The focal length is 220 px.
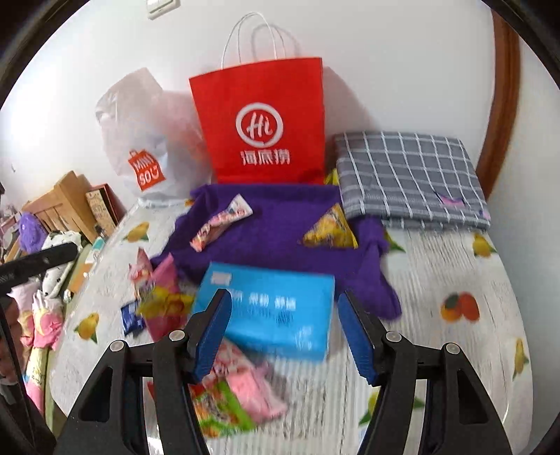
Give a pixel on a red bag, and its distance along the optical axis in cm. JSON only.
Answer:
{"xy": [261, 123], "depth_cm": 33.2}

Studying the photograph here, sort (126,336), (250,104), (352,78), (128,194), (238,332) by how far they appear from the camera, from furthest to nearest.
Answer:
(128,194)
(352,78)
(250,104)
(126,336)
(238,332)

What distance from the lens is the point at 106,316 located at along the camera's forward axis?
10.47 inches

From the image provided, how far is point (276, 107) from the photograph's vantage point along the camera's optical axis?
1.014ft

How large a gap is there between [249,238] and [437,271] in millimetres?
318

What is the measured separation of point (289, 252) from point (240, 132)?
0.230 m

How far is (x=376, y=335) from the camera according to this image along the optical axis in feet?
0.234

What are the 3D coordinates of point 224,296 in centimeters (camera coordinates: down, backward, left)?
(3.1, -10.7, 3.1)

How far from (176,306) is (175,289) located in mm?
23

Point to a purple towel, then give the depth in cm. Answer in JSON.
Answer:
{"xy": [280, 235], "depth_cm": 36.1}

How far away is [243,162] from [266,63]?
197 mm

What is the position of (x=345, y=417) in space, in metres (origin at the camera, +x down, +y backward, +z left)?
(0.194, -0.166, -0.066)

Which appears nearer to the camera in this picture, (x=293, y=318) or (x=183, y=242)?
(x=293, y=318)

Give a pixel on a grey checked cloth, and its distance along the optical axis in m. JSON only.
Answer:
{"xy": [410, 175], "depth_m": 0.366}

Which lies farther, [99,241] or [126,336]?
[99,241]

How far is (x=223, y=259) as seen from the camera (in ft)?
1.090

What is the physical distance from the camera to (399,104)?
35.6 cm

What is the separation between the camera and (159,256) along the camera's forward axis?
30.3cm

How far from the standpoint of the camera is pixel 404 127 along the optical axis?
39.2cm

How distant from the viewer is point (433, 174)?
0.363 metres
